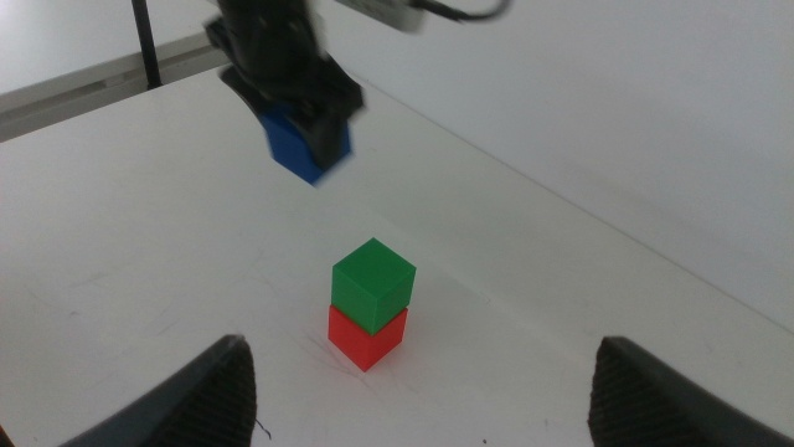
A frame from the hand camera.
Quick check: width of the green cube seen at [374, 273] in meters? Number only.

0.068

Depth to the red cube seen at [365, 348], please. (in meters) Number only.

0.495

Tell me the distance between the red cube seen at [365, 348] and the green cube seen at [374, 273]. (in meters) Number only.

0.078

